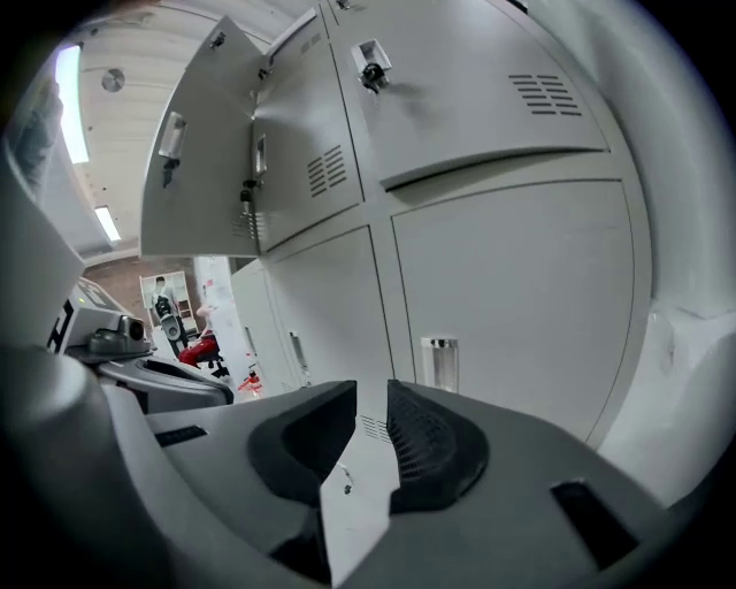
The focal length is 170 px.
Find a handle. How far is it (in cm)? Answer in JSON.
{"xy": [437, 361], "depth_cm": 19.6}
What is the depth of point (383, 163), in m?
0.155
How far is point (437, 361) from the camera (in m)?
0.196
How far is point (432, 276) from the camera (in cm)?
17.9
